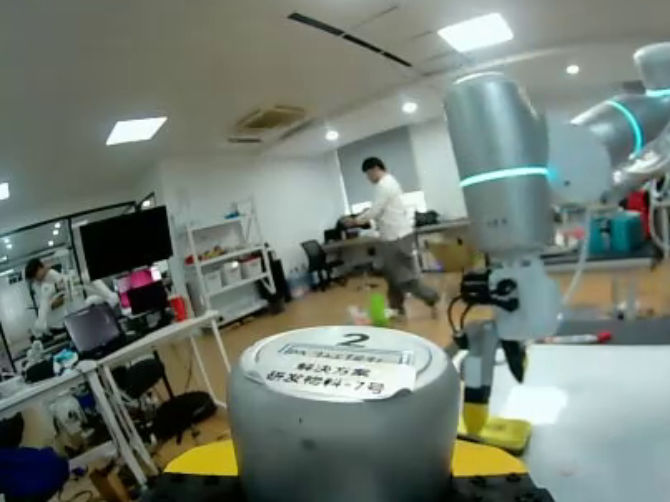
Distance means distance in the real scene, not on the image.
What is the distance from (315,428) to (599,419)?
19.79 inches

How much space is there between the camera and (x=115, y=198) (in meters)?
4.87

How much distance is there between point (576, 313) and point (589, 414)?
82.96 inches

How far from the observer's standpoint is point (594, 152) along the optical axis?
31.0 cm

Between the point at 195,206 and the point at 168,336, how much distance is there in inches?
135.43

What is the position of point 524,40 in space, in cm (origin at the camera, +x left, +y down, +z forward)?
(-185.7, -221.9, 274.0)

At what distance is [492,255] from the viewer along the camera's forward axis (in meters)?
0.34

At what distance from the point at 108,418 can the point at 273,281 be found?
402.3 centimetres

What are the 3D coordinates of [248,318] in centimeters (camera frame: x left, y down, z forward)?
(126.4, 96.0, 495.6)

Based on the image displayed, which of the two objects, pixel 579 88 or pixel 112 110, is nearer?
pixel 112 110

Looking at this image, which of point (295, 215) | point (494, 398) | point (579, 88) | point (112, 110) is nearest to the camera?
point (494, 398)

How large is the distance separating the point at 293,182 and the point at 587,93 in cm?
488.9

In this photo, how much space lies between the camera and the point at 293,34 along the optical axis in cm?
240.6

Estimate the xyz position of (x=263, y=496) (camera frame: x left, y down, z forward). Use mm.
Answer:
(17, 55, 64)

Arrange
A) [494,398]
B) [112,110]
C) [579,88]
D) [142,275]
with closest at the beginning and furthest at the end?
[494,398] < [142,275] < [112,110] < [579,88]

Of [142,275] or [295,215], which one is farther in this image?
[295,215]

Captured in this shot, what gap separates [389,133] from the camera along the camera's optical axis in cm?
559.9

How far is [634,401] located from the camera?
1.120 ft

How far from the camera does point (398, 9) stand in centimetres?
222.7

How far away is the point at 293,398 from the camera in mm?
62

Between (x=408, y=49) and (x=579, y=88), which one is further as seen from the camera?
(x=579, y=88)

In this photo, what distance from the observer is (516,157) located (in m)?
0.30

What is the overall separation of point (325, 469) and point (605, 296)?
3.38 meters
